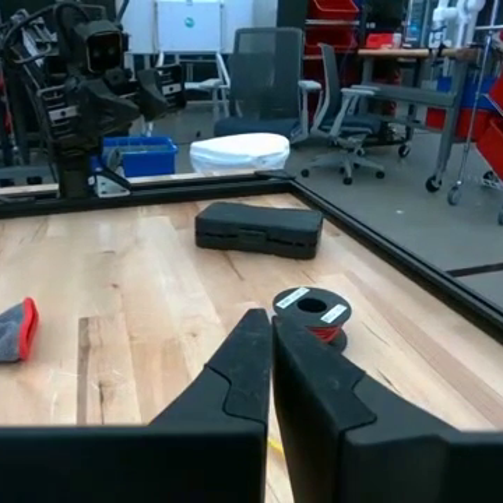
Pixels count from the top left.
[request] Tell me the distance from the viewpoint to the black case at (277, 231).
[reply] Looks like 55.6 cm.
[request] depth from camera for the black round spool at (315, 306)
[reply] 40.3 cm from the camera.
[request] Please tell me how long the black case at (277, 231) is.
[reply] Probably 15.7 cm.
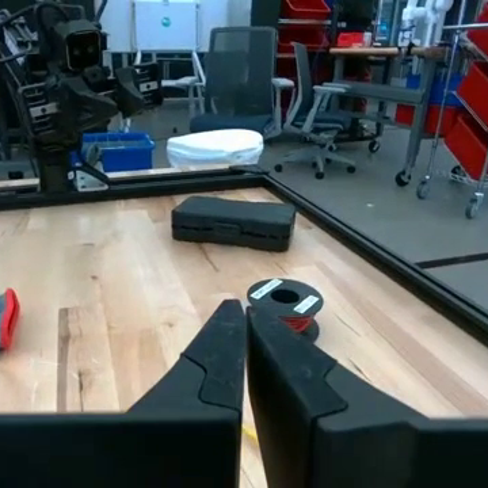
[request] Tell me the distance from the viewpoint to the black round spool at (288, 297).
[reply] Looks like 40.0 cm.
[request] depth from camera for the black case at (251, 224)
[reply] 55.6 cm from the camera.
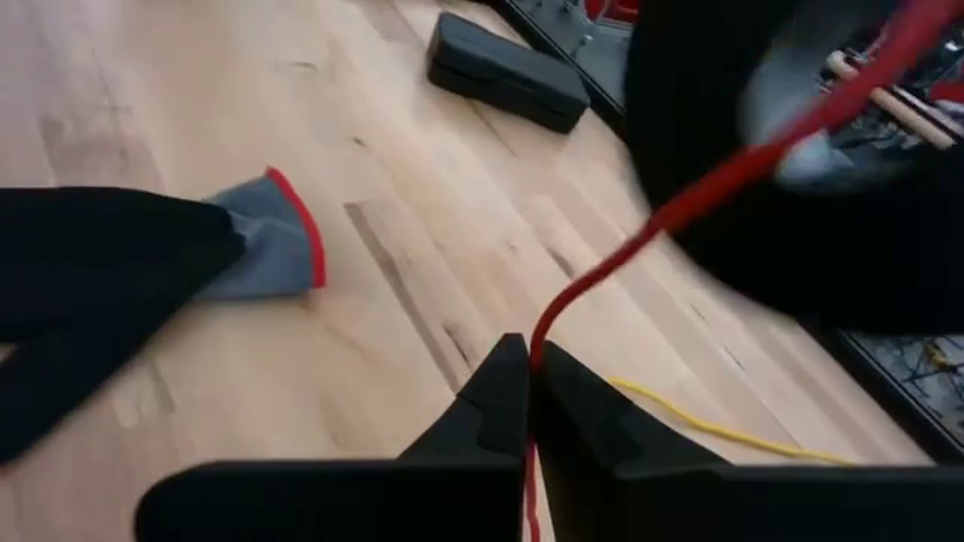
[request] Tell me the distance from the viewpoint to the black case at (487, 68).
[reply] Looks like 44.4 cm.
